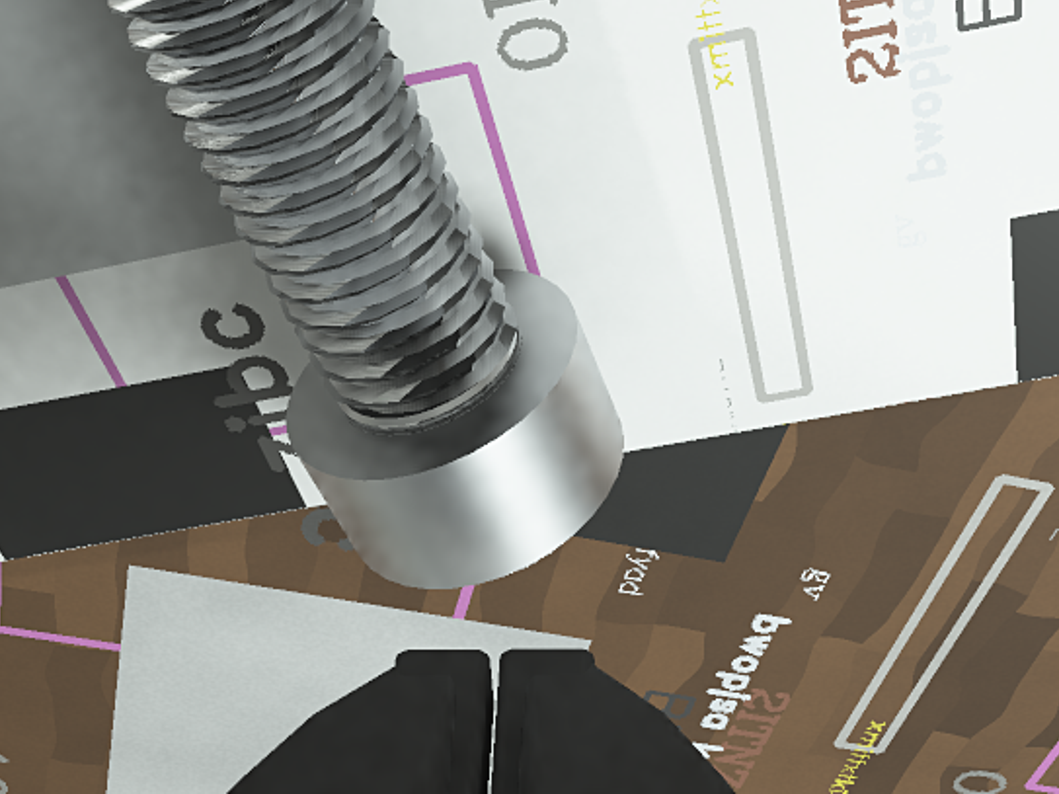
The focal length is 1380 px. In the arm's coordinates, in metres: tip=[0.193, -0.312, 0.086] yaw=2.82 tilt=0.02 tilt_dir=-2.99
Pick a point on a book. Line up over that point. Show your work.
Book: pixel (586, 84)
Where the gripper would land: (502, 558)
Gap right in the picture ≈ 0.009 m
Gap up in the picture ≈ 0.035 m
Picture right, in the arm's axes = (cos(yaw), sin(yaw)) = (cos(2.82), sin(2.82)) = (-0.949, 0.316)
Picture up, in the arm's axes = (-sin(yaw), cos(yaw)) = (-0.316, -0.949)
Move = gap right · picture right + gap up · picture up = 0.009 · (-0.949, 0.316) + 0.035 · (-0.316, -0.949) = (-0.020, -0.030) m
Target = tip + move = (0.193, -0.312) + (-0.020, -0.030) = (0.173, -0.342) m
Length of the move = √((-0.020)² + (-0.030)²) = 0.036 m
Already lined up (within 0.02 m)? 0.036 ≥ 0.02, so no
